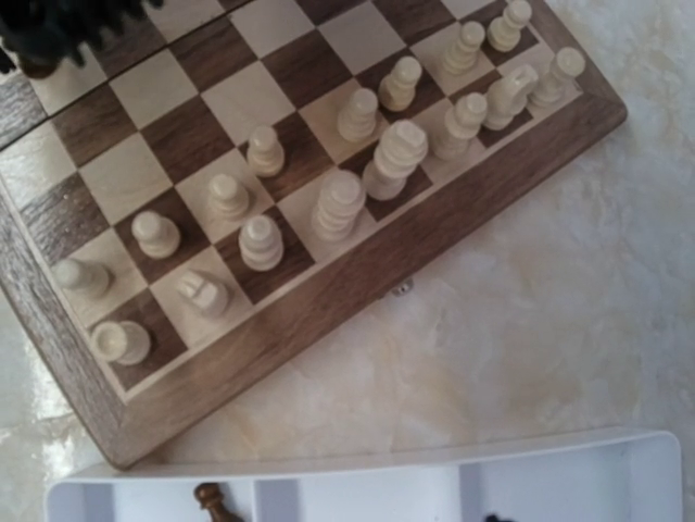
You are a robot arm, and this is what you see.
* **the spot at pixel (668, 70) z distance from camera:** 291 mm
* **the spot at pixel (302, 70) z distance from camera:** 237 mm
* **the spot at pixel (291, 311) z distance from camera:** 220 mm
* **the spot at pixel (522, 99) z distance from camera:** 220 mm
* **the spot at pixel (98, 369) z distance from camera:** 207 mm
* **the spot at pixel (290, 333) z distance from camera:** 218 mm
